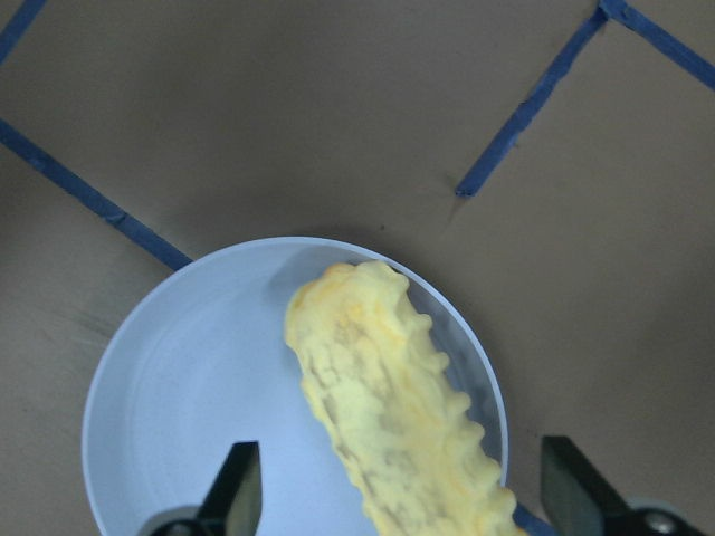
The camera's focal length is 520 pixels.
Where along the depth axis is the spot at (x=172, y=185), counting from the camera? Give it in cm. around 27.0 centimetres
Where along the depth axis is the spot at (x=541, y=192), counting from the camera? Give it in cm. around 26.5 centimetres
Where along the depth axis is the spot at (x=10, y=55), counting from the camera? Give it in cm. around 27.2 centimetres
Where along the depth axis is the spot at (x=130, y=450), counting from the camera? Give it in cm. around 26.1 centimetres
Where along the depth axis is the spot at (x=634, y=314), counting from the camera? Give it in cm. around 26.3 centimetres
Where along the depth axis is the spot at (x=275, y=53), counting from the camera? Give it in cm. around 26.9 centimetres
